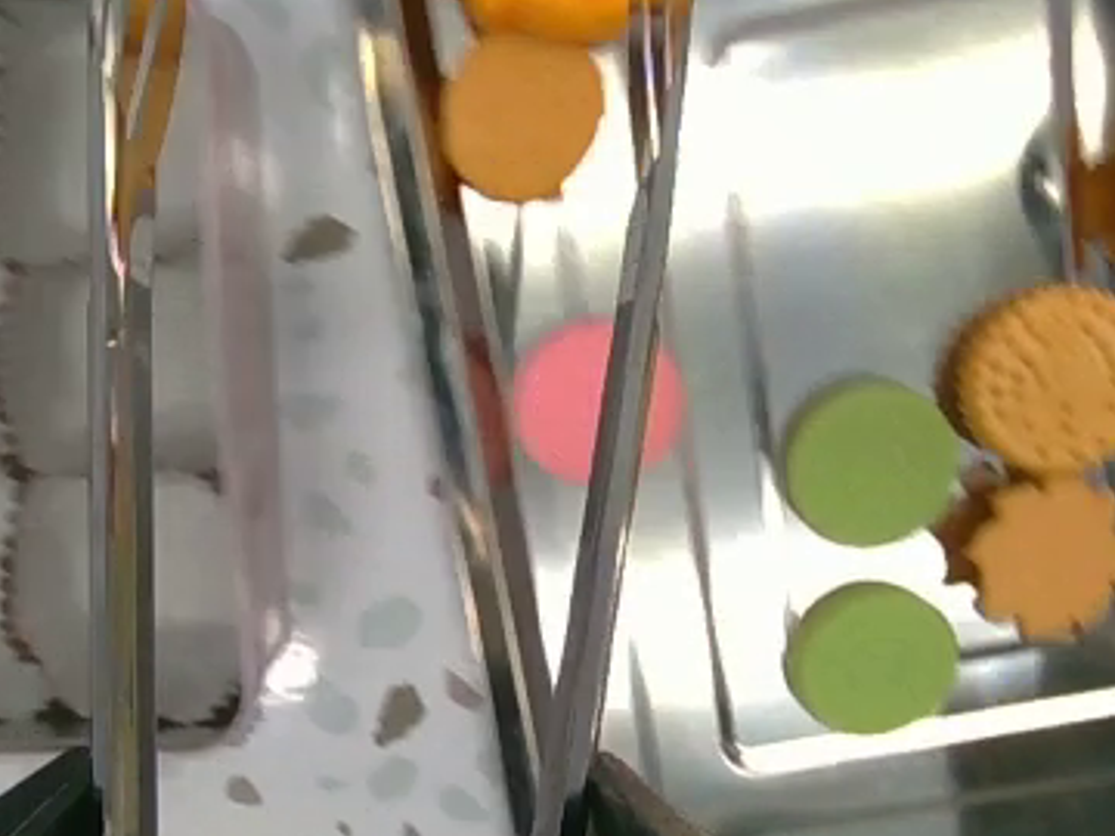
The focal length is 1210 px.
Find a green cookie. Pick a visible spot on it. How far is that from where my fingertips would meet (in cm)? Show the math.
Where the fingertips would meet: at (343, 770), depth ≈ 14.8 cm
Green cookie: at (874, 654), depth ≈ 33.0 cm
Forward = object depth − fingertip depth = 33.0 − 14.8 = 18.2 cm
Right of the fingertips ≈ 13.5 cm
Down from the fingertips ≈ -0.1 cm
Straight-line distance = √(forward² + right² + down²) = √(18.2² + 13.5² + (-0.1)²) = 22.7 cm
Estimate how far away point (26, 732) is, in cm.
32.0
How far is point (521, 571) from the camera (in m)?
0.34
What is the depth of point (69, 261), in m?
0.29
